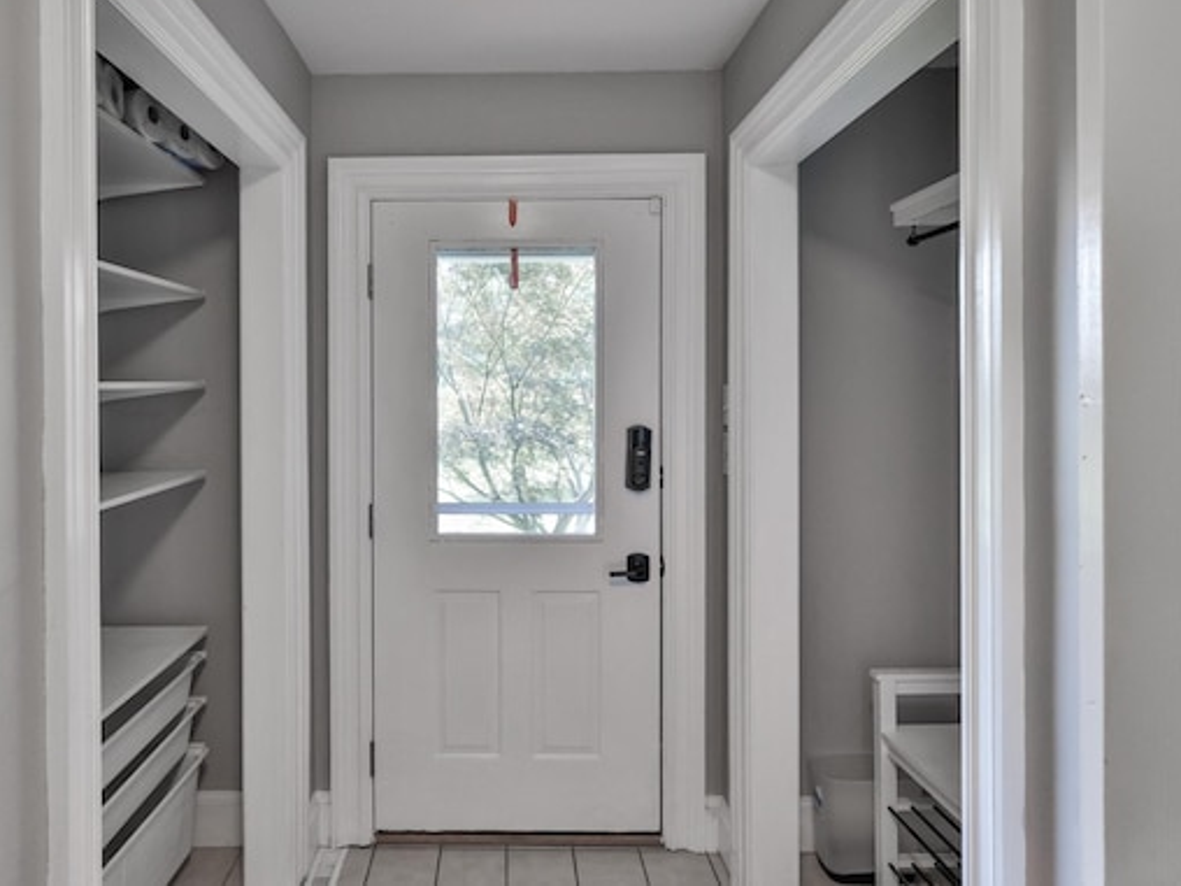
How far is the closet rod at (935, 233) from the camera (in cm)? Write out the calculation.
Endpoints: (905, 242), (958, 221)
Real span ≈ 15.9 cm
Span in pixels = √((958 − 905)² + (242 − 221)²) = 57 px
Focal length ≈ 860 px
Depth = focal length × real span ÷ span in pixels = 860 × 15.9 ÷ 57 = 239.9 cm
